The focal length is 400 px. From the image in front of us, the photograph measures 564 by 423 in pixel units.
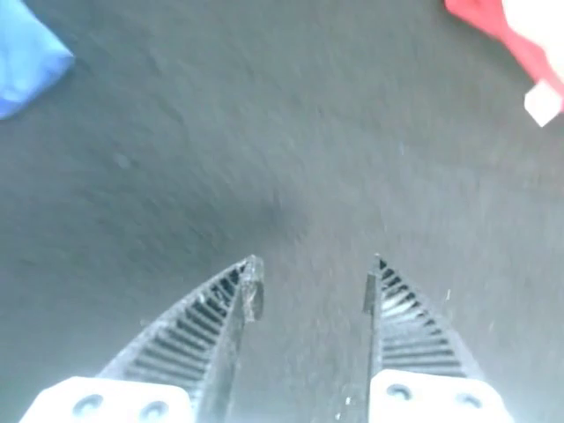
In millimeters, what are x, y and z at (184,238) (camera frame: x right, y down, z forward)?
(-46, 11, 172)

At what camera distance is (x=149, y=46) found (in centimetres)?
18.4

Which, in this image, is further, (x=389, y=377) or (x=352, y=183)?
(x=352, y=183)

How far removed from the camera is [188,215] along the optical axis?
6.86 inches

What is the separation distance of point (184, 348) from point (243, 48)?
5.81 inches

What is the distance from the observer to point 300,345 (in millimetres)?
171

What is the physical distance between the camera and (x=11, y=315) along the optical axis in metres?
0.16

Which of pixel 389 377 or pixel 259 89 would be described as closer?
pixel 389 377

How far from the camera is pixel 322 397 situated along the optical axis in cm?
16.8

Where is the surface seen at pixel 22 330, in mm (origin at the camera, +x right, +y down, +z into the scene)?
(-107, 47, 158)

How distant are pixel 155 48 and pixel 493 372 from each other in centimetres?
21.3

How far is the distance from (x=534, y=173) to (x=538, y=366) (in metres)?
0.09

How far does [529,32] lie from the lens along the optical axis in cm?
19.9

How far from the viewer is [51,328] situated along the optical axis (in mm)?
159

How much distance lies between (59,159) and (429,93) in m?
0.17

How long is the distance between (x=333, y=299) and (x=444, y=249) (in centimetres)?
5.7

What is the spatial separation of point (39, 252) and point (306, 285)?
0.11 meters

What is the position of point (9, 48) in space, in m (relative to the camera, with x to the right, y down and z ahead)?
(-0.126, -0.073, 0.176)

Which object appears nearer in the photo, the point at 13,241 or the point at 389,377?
the point at 389,377

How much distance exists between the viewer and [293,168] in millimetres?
183

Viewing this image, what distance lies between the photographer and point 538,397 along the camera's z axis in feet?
0.59
